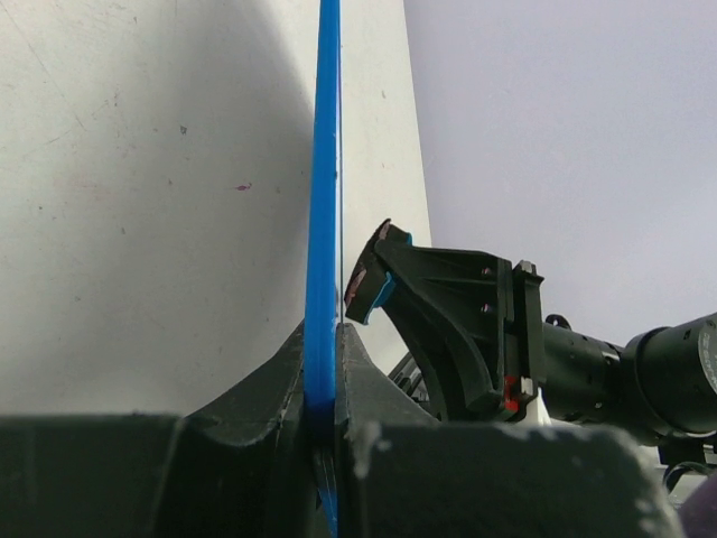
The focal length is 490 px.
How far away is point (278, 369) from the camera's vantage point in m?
0.10

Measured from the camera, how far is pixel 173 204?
0.761ft

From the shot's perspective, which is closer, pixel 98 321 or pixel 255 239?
pixel 98 321

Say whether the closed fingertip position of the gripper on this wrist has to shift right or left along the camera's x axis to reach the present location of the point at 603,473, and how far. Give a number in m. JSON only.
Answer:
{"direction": "right", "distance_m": 0.025}

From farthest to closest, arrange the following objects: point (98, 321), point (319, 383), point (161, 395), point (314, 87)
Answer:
point (314, 87)
point (161, 395)
point (98, 321)
point (319, 383)

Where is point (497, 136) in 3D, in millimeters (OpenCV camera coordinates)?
(218, -208, 766)

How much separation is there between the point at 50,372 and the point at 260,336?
0.14 meters

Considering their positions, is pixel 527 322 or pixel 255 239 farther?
pixel 255 239

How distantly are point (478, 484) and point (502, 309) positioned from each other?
263 mm

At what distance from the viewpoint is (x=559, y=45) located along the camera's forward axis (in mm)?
722

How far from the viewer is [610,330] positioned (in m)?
0.75

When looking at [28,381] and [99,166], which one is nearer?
[28,381]

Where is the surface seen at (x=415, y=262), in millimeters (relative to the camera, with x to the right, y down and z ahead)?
(35, -4, 307)

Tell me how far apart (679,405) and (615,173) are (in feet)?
1.84

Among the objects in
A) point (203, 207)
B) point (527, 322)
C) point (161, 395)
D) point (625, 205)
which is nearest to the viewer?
point (161, 395)

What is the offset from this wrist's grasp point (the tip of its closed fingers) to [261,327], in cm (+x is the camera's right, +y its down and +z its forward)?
(-5.1, 1.7, 14.8)

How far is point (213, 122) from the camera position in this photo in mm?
269

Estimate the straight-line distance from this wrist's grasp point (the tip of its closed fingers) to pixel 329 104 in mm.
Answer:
66

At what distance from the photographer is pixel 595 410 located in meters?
0.29

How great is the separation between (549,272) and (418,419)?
2.449ft

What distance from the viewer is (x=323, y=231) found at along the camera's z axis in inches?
4.49

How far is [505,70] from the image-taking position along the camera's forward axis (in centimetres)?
75.0

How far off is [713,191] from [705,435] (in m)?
0.53

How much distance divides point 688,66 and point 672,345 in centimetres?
60.5

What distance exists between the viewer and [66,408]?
170 millimetres

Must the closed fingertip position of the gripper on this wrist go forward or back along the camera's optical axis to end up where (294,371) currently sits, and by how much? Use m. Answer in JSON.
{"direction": "back", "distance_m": 0.049}

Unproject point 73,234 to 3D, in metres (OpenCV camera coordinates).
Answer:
(-0.108, -0.013, 0.180)
